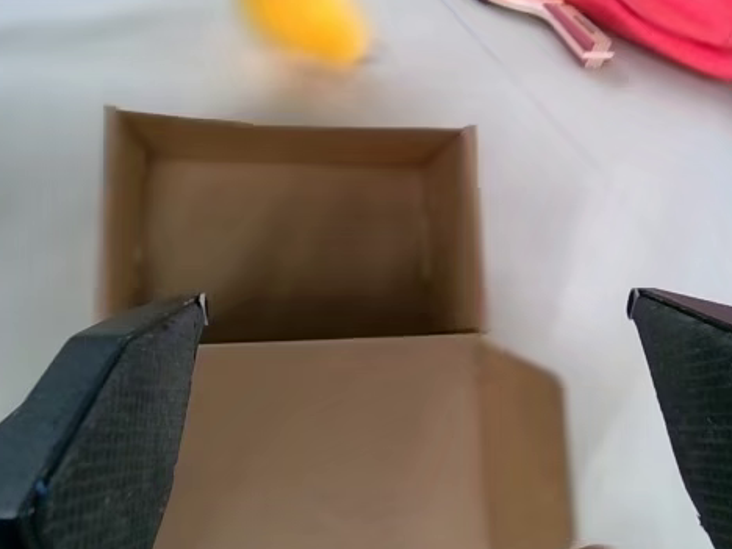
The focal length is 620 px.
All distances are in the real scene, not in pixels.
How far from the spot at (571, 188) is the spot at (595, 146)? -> 5.1 centimeters
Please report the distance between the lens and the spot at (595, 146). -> 41.1 centimeters
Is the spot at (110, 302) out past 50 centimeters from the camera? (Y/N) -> N
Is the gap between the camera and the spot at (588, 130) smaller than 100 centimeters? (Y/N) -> Y
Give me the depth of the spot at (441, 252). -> 29.1 centimeters
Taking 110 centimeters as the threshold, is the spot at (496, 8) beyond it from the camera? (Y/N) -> N
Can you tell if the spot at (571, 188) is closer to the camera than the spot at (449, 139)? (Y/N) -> N
